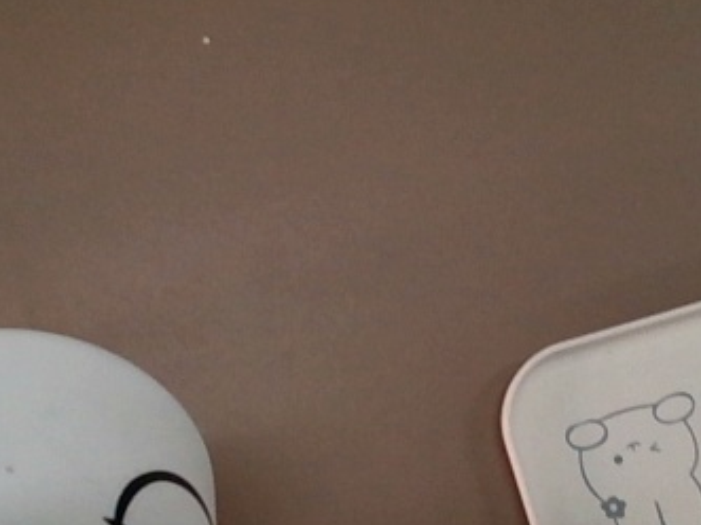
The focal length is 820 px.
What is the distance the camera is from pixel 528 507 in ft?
1.134

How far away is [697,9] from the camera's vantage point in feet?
1.355

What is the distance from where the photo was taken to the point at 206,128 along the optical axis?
0.368 meters

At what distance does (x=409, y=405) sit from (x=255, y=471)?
72mm

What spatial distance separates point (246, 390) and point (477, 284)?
0.111m

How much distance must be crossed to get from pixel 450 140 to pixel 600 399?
0.432 feet

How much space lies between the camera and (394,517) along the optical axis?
340 millimetres

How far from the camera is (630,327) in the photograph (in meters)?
0.367

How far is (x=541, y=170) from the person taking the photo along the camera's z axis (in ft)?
1.262

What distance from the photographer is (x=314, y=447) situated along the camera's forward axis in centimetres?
34.2

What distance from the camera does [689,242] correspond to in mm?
386

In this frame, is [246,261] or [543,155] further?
[543,155]

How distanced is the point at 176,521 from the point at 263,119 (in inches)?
10.17

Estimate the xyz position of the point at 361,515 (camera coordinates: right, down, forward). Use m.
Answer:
(0.005, 0.107, 0.338)

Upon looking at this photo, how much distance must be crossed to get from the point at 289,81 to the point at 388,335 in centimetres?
12.2

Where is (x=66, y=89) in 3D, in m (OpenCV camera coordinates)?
(-0.126, -0.076, 0.364)

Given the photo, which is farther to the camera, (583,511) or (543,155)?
(543,155)

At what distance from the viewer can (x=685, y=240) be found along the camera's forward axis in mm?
386

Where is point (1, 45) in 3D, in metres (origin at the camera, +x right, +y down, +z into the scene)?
(-0.155, -0.096, 0.365)

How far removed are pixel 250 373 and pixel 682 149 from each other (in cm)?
22.2

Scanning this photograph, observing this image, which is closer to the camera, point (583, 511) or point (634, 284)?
point (583, 511)
